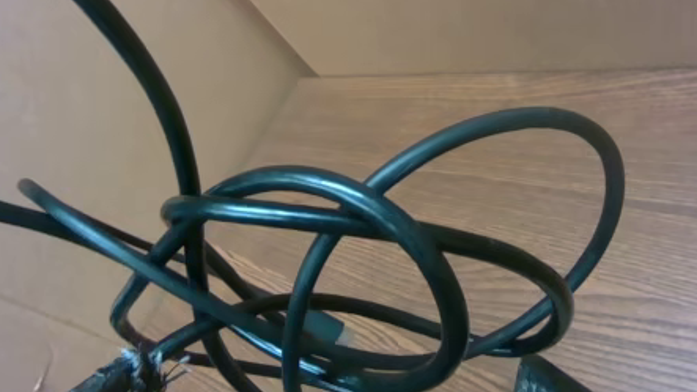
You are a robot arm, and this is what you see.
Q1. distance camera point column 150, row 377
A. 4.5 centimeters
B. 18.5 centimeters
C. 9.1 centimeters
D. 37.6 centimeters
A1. C. 9.1 centimeters

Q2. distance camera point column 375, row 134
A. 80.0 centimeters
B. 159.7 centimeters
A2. A. 80.0 centimeters

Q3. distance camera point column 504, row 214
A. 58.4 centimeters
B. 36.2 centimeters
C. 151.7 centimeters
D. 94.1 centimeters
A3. A. 58.4 centimeters

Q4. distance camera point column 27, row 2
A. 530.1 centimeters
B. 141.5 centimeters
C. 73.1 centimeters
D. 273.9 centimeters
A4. C. 73.1 centimeters

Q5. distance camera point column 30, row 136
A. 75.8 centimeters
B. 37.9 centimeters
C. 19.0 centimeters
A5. A. 75.8 centimeters

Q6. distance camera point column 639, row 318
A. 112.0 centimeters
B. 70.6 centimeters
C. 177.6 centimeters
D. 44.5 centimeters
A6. D. 44.5 centimeters

